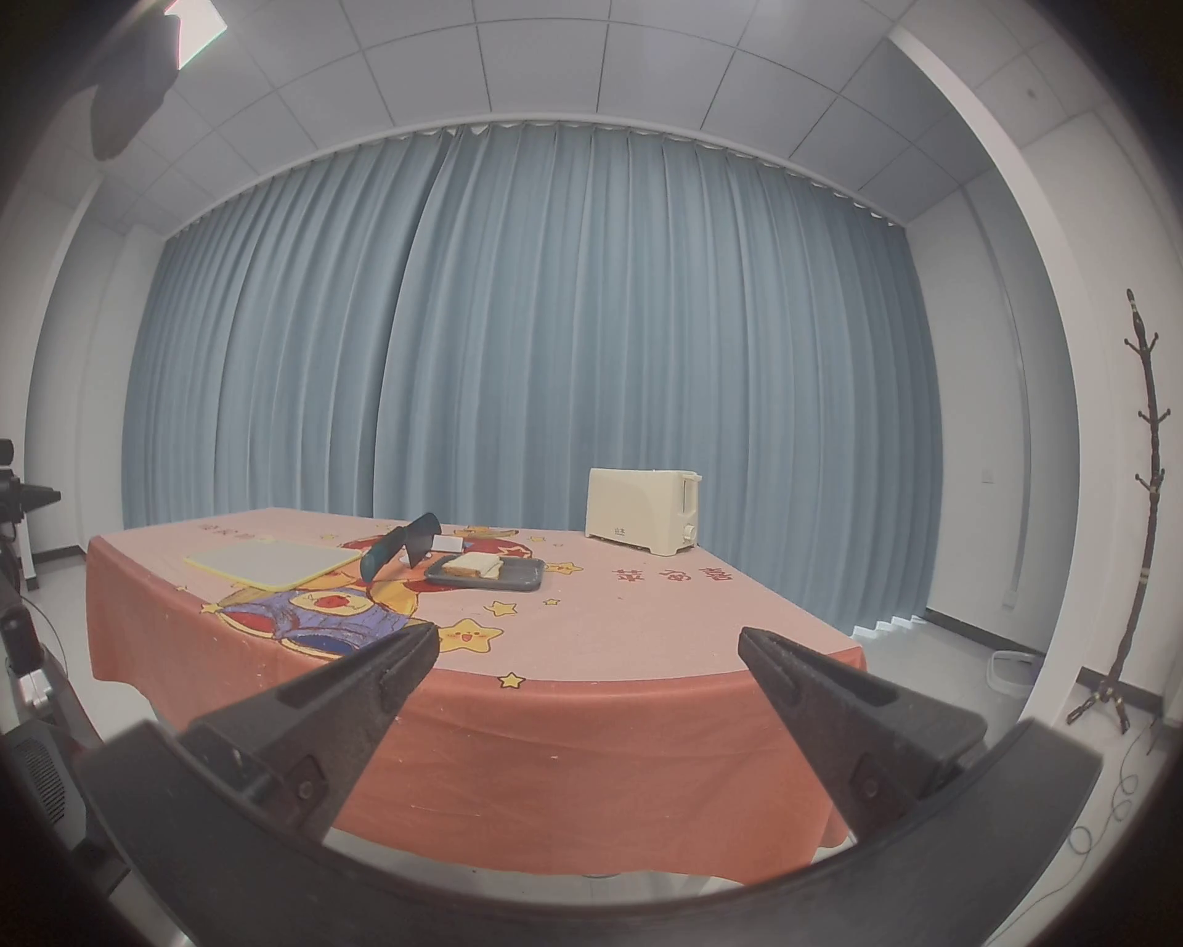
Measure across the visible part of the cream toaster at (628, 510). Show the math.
Physical size ~ 23.8 cm
Edges: (587, 507), (698, 515)
Apparent size = sqrt((698 - 587)**2 + (515 - 507)**2) = 111 px
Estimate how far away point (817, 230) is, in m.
1.326
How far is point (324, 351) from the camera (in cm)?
118.5
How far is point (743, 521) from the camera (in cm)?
134.6
